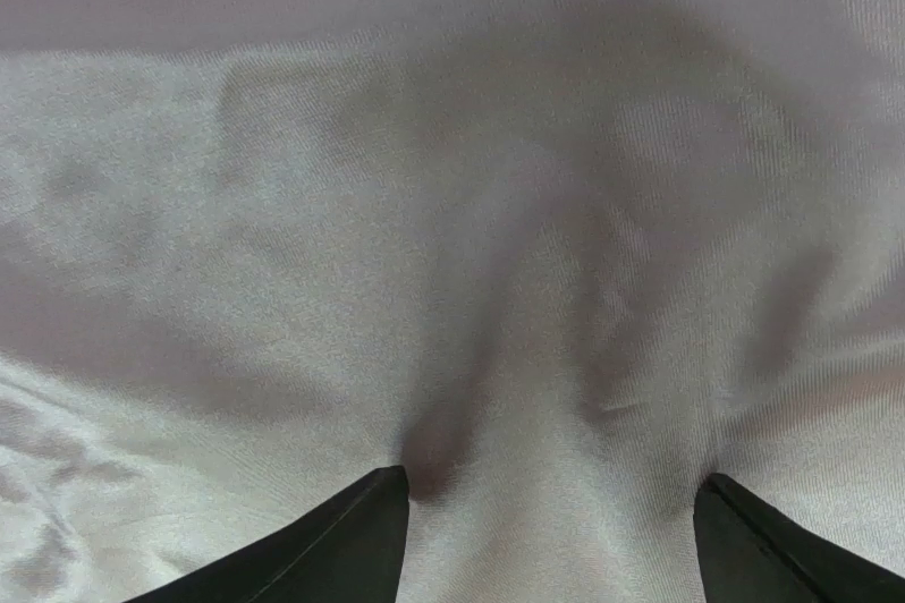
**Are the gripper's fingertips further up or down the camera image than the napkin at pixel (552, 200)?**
down

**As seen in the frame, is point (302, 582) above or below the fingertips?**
below

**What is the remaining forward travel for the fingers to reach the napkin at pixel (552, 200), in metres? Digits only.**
0.022

